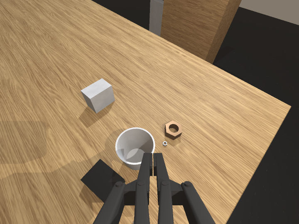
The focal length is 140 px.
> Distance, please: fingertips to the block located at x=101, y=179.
161mm
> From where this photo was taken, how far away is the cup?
320mm
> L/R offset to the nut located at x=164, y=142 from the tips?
Right: 30mm
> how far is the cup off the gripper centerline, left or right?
Left: 41mm
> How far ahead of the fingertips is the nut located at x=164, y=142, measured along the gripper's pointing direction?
181mm
